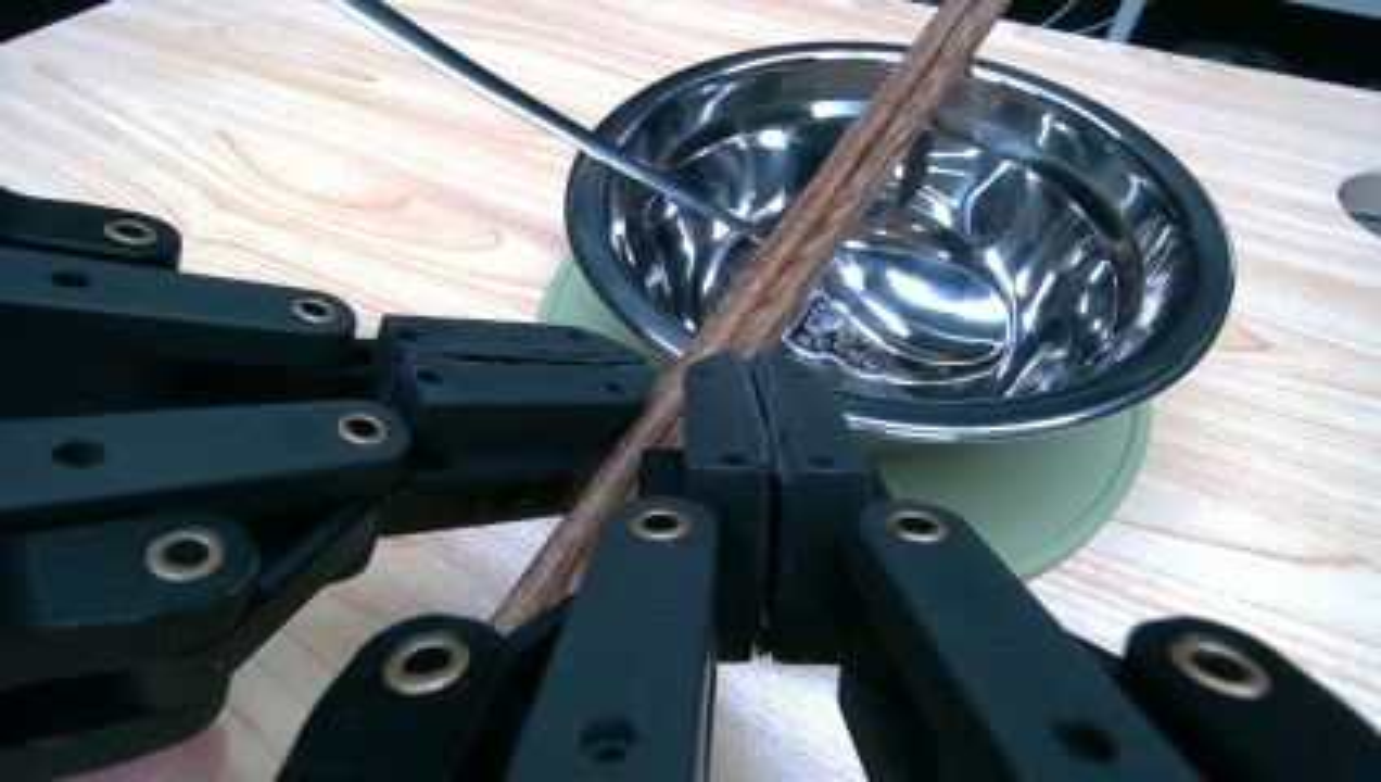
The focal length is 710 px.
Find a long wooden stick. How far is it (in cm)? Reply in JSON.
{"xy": [783, 246], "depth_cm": 12.1}
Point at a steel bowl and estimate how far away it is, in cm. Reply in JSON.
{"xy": [982, 229], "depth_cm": 18.7}
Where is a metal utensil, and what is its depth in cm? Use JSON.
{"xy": [493, 86], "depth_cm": 15.2}
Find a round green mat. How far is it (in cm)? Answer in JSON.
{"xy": [1047, 474], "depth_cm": 16.2}
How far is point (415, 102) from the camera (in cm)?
28.3
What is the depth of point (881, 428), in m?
0.112
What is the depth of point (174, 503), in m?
0.062
